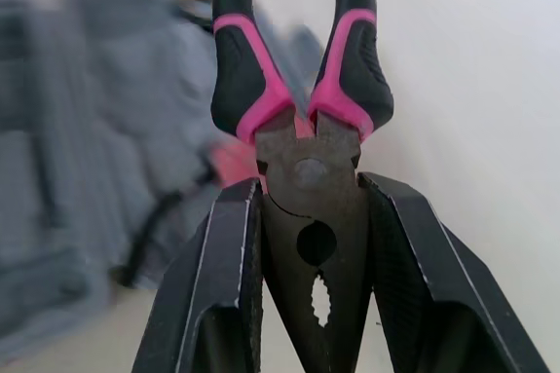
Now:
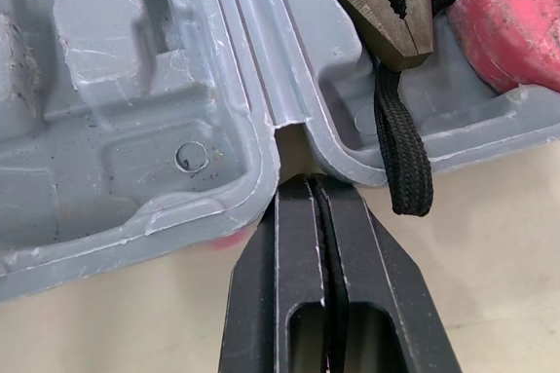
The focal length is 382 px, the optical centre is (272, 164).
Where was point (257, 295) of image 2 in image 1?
on the gripper
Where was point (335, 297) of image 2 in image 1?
on the gripper
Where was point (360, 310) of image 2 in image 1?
on the gripper
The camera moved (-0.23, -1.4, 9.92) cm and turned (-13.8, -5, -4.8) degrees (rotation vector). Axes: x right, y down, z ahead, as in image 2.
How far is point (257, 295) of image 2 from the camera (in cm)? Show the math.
Match in image 1: it moves with the camera, so can't triangulate
Estimated depth ≈ 5.9 cm
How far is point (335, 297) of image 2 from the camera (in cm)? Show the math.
Match in image 1: it moves with the camera, so can't triangulate
Estimated depth ≈ 6.1 cm
